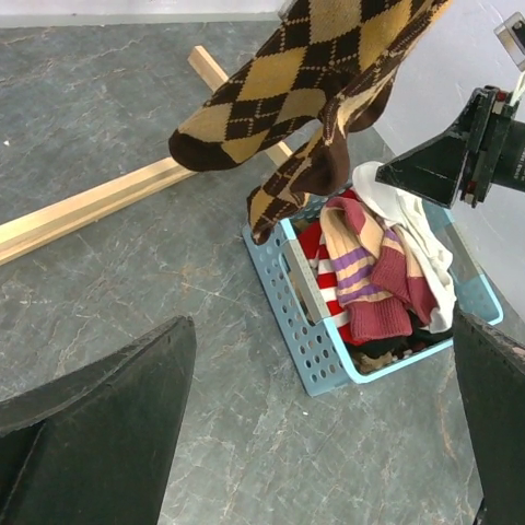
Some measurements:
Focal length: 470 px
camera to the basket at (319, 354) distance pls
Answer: 17.3 inches
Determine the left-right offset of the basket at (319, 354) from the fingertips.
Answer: 0.2 inches to the left
